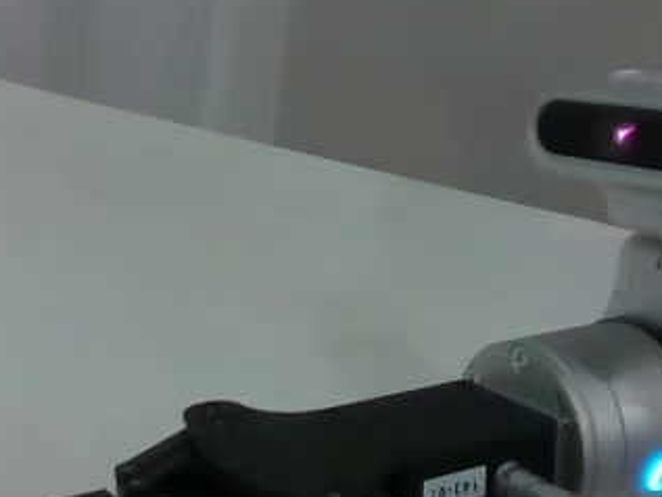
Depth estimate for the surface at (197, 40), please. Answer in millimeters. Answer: about 1201mm
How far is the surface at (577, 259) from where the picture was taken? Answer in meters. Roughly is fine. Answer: about 0.71m
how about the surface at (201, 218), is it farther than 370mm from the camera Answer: yes
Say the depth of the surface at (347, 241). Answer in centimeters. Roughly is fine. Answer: about 69cm
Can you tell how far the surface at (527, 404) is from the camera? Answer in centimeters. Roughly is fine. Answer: about 39cm
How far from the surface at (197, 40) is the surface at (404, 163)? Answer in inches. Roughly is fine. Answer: about 17in
